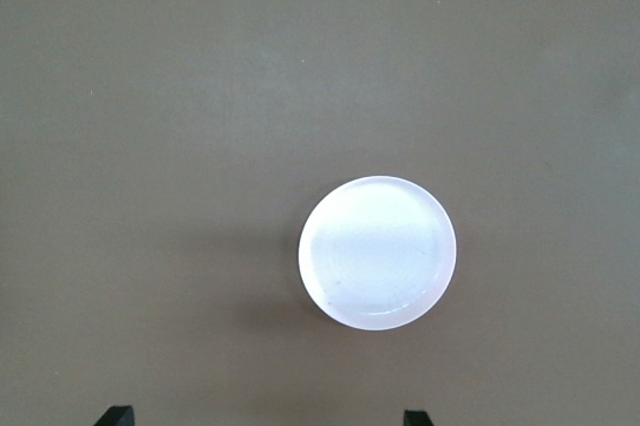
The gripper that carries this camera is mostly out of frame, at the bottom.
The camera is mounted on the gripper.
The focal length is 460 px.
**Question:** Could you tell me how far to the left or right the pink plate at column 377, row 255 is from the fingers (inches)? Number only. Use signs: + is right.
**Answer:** 4.1

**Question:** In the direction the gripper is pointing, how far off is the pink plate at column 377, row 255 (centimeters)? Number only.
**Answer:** 38.6

